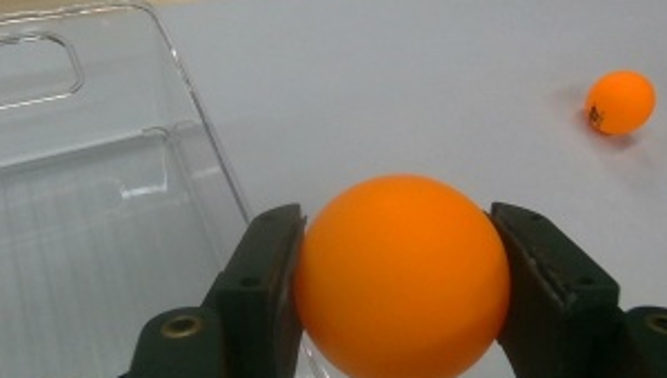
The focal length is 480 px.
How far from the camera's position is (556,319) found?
66 mm

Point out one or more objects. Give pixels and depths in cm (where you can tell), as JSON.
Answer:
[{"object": "clear plastic bin", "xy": [10, 167]}, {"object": "white table", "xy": [412, 81], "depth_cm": 32.3}, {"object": "orange ball", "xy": [401, 281], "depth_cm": 6.6}]

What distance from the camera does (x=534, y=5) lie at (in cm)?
39.9

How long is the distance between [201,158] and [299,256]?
0.188 meters

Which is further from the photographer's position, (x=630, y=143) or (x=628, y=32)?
(x=628, y=32)

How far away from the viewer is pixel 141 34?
1.028 feet

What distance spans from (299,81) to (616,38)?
0.271m

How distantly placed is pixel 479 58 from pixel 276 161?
175 millimetres

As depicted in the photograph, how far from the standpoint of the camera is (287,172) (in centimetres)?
26.4

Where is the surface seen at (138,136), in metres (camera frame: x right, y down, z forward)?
(-0.105, -0.028, 0.265)

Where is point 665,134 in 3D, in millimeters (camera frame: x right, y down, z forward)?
(231, -38, 328)

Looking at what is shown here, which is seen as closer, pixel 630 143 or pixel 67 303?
pixel 67 303

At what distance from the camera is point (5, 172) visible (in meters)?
0.241

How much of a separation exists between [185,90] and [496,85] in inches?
8.91

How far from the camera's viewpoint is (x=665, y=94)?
355 mm

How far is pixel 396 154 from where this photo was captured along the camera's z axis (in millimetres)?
283

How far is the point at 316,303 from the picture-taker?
0.078 m
